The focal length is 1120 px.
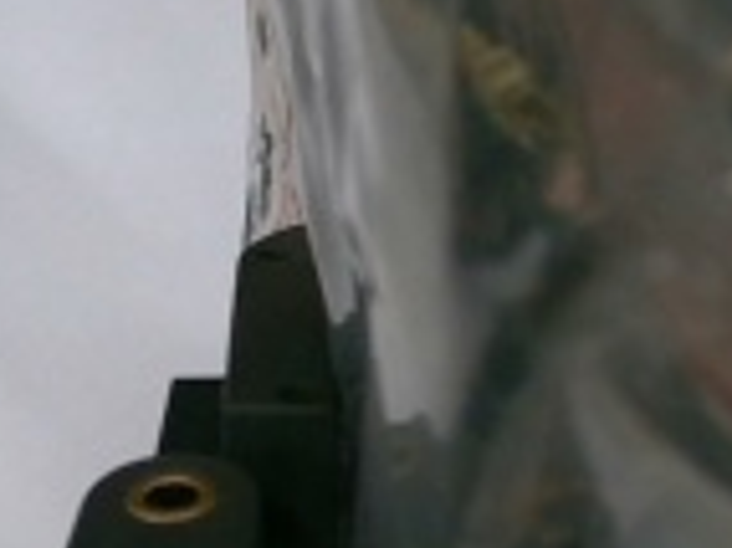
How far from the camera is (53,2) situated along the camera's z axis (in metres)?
0.51

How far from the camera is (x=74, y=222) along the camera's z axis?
43.8 centimetres

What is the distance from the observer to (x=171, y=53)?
19.79 inches

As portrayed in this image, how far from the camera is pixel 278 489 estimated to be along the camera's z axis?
0.265 feet

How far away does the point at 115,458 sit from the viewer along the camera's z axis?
0.38 meters

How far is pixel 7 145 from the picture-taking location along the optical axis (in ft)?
1.50

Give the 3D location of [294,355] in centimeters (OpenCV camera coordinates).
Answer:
(-0.6, 0.6, 8.8)

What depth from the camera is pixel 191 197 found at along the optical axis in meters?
0.45

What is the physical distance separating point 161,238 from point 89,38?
4.74 inches

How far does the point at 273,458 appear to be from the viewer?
8.1cm

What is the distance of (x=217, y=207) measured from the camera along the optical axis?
453mm

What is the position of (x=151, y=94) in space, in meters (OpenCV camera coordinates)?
(-0.096, -0.079, 0.486)

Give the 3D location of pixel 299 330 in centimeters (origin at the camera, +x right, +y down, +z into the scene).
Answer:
(-0.6, 0.5, 9.1)
